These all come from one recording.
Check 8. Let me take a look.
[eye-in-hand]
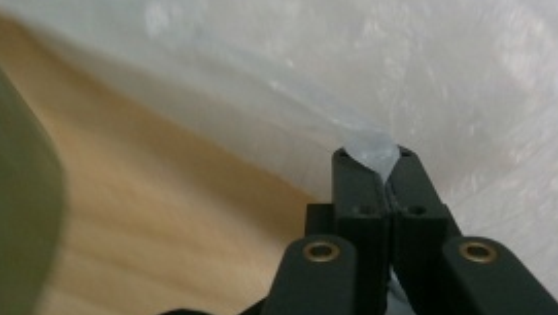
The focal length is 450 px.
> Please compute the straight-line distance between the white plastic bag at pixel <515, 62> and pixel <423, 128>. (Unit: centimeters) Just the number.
5.0
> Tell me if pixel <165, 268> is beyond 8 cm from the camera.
yes
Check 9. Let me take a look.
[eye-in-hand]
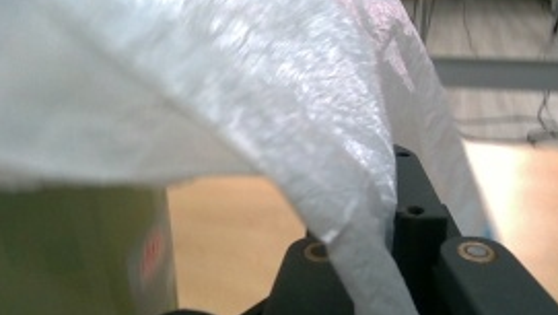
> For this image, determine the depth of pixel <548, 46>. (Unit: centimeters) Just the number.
324.6
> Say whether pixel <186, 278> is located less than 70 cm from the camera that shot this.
yes
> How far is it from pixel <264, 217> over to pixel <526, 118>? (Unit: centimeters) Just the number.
210.7
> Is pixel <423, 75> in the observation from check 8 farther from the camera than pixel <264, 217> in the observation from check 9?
no
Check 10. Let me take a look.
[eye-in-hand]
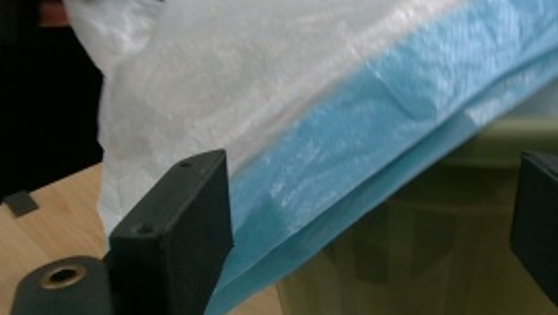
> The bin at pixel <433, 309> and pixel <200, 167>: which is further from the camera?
bin at pixel <433, 309>
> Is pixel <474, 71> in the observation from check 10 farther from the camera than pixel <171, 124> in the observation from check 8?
no
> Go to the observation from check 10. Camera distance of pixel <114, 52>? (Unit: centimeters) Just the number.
21.5
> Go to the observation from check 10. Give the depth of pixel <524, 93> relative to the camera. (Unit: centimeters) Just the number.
11.6
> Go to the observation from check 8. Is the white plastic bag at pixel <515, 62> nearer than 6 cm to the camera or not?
no
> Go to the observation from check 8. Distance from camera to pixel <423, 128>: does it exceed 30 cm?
no
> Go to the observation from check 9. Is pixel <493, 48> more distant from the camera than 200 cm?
yes
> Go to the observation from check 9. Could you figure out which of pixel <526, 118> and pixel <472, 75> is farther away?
pixel <526, 118>
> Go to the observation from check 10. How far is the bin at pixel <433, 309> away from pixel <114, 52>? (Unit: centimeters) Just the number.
17.7
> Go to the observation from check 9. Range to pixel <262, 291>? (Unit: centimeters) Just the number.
34.4
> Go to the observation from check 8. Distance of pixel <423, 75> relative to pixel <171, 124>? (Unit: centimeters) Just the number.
8.5
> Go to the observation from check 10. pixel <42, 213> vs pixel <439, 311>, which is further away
pixel <42, 213>
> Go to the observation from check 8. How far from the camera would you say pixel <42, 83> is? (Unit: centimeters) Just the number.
17.8
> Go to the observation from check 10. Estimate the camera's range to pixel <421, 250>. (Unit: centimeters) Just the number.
14.8
